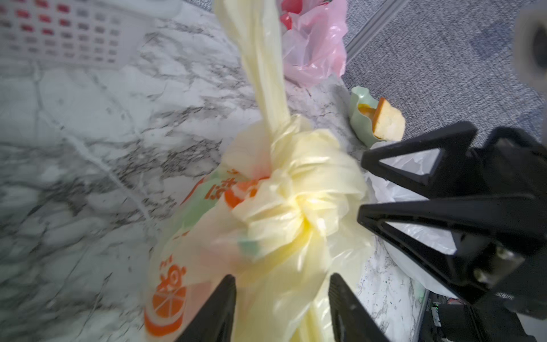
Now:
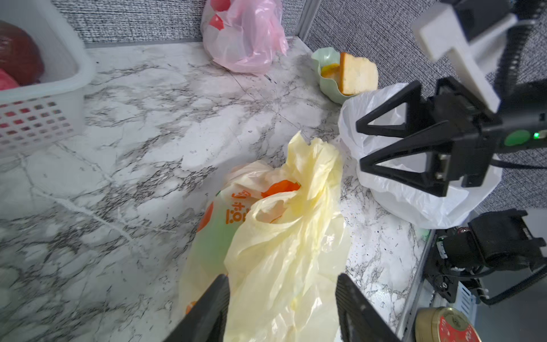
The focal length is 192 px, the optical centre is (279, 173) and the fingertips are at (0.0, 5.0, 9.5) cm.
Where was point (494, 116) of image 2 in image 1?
out of view
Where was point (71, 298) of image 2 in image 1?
[53, 278]
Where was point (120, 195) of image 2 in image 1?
[146, 158]
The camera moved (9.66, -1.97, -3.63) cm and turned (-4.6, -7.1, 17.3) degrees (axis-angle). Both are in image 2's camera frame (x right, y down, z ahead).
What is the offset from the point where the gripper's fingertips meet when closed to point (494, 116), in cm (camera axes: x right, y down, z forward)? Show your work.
In image 1: out of view, so can't triangulate
Depth ≈ 14.9 cm
Right of the camera ≈ 16.8 cm
Down from the camera ≈ -4.2 cm
From the fingertips = (right, down, depth) - fingertips = (16.8, -4.2, 14.9) - (0.0, 5.0, 9.5) = (16.8, -9.2, 5.4) cm
Is that point where the fingertips would close? no
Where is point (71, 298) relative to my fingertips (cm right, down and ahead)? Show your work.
In image 1: (53, 278)
Lens distortion: small
Without the rotation = (53, 278) rotated by (4.6, 7.1, -17.3) degrees = (142, 298)
Disparity in x = 142 - 71 = 71 px
Pixels from centre = 142 - 279 = -137 px
Depth = (focal length * move right - pixels from centre * move ahead) / disparity = (192 * 9.66 - (-137) * (-3.63)) / 71 = (1854.72 - 497.31) / 71 = 1357.41 / 71 = 19.1 cm
Right of the camera ≈ -20.9 cm
Down from the camera ≈ 11.6 cm
From the fingertips = (right, down, depth) - fingertips = (-20.9, 11.6, 19.1) - (0.0, 5.0, 9.5) = (-20.9, 6.6, 9.6) cm
Is that point where the fingertips would close? no
